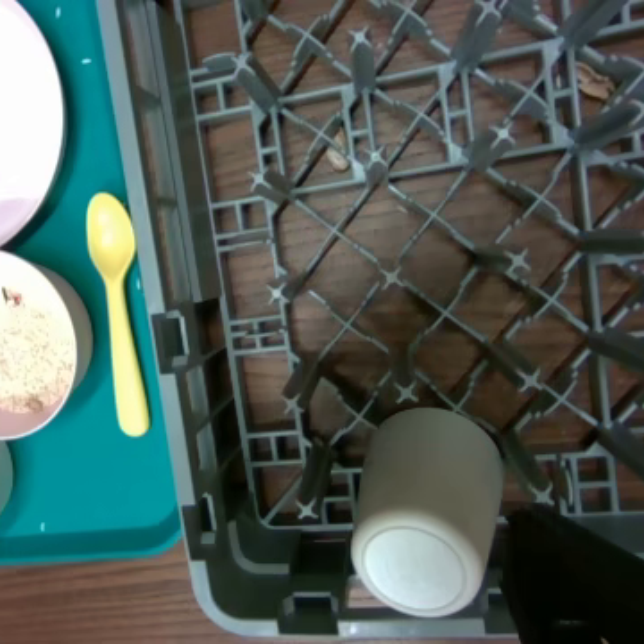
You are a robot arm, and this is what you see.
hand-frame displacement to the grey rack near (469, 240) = Right: 127 mm, then down: 23 mm, then forward: 243 mm.
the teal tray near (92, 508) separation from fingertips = 350 mm.
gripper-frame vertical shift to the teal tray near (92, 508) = Down: 223 mm.
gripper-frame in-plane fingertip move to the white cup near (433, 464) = Right: 91 mm, then down: 105 mm.
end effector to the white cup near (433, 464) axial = 150 mm.
